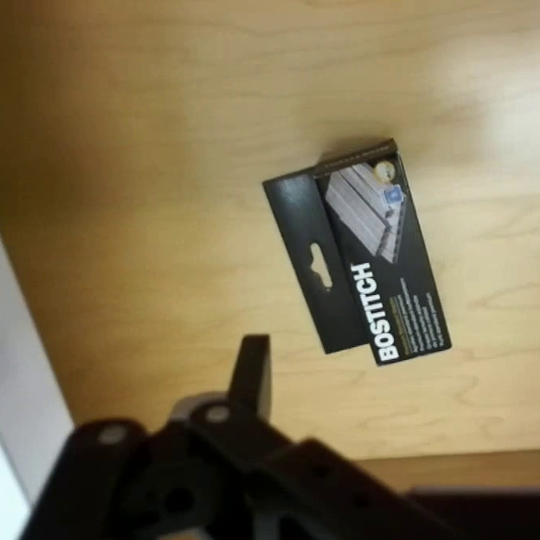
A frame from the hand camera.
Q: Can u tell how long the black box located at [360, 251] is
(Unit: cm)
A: Approximately 11.7 cm.
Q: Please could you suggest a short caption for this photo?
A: Gripper near a Bostitch package
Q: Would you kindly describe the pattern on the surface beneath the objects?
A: Pale wood grain
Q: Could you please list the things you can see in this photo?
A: A small black Bostitch package with a hanging tab, a light wooden surface, a white edge at the left, and part of a dark gripper.
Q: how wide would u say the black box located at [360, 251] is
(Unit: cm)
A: Approximately 7.0 cm.
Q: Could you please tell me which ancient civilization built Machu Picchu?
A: Machu Picchu was built by the Inca civilization in the 15th century.
